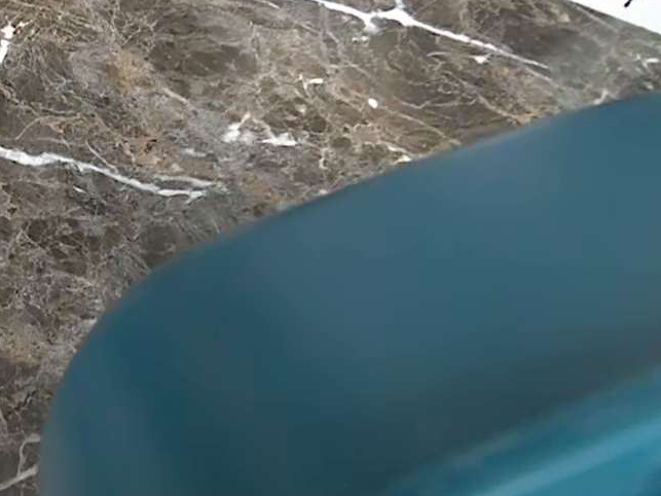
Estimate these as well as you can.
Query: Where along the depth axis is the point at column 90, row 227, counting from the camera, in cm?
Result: 34.6 cm
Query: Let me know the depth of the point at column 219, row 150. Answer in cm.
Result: 40.6 cm
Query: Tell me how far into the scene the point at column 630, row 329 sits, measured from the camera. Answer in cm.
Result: 7.4 cm
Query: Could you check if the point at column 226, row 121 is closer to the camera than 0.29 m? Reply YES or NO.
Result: NO
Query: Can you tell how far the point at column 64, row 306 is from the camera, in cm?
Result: 31.8 cm
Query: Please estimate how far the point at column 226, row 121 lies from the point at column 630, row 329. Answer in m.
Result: 0.364 m
